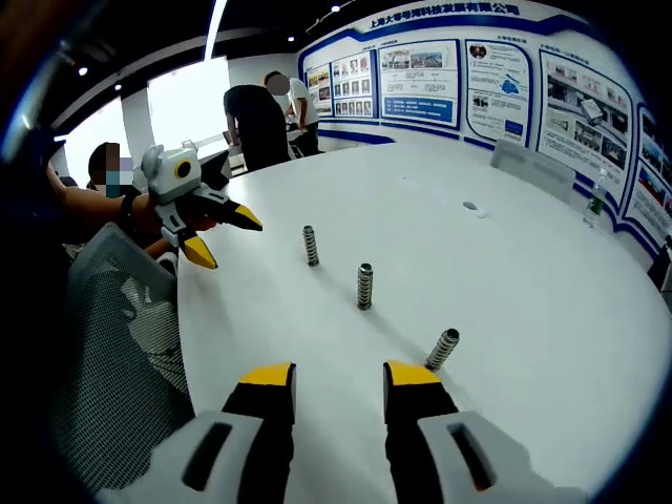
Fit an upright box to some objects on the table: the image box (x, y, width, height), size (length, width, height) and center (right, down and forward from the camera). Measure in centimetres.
1. metal spring: [358, 264, 15, 46]; [1.5, 0.9, 5.6]; [3.1, 3.8, 22.9] cm

